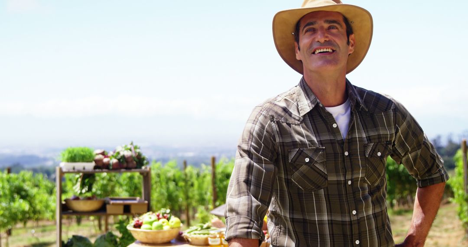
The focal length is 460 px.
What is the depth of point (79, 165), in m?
4.86
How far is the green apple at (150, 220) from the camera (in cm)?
392.4
